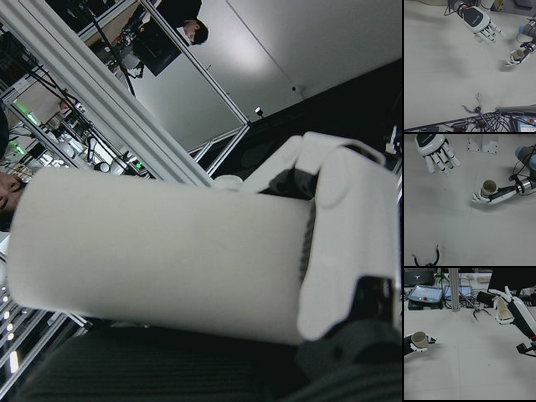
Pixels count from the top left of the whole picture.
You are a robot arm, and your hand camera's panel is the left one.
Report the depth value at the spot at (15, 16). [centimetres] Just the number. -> 52.3
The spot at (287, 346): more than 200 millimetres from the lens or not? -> no
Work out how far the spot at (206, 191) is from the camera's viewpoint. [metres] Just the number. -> 0.119
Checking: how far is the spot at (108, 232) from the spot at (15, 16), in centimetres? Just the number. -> 54.2
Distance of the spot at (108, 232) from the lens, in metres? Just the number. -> 0.108
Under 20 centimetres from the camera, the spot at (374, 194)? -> yes
